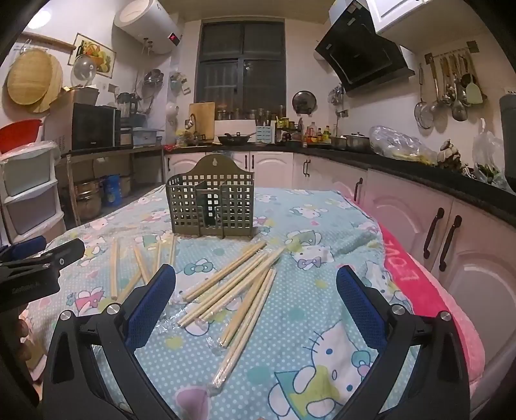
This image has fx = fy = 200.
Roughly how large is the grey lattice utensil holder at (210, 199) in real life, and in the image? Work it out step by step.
Physical size ≈ 17.5 cm
Edge pixels: (209, 235), (210, 154)
Apparent size = √((210 - 209)² + (235 - 154)²) = 81 px
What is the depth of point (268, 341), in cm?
16.8
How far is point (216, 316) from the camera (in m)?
0.20
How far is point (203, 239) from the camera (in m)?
0.38
